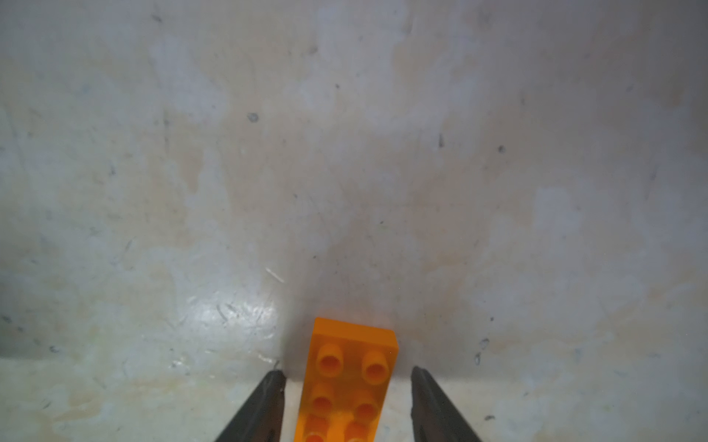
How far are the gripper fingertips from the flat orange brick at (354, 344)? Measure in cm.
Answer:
That's about 1.6cm.
